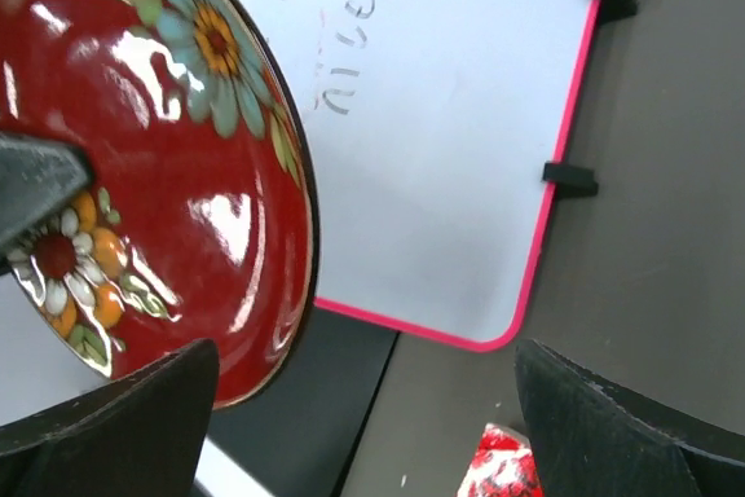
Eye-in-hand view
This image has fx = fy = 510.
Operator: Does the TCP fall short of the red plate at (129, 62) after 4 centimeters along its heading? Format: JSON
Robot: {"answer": true}
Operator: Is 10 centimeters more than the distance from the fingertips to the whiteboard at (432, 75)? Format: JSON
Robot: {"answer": false}
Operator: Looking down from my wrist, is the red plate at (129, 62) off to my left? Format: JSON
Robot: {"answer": true}
